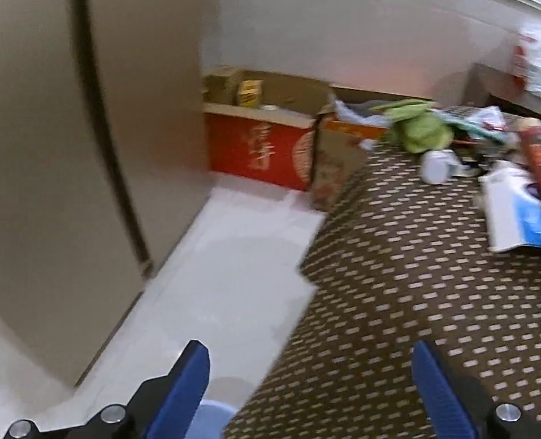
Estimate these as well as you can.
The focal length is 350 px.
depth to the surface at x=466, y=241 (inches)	9.4
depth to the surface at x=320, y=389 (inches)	9.3
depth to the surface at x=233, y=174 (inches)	59.1
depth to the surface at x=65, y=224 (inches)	27.3
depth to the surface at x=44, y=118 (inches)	22.1
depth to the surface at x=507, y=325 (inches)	7.2
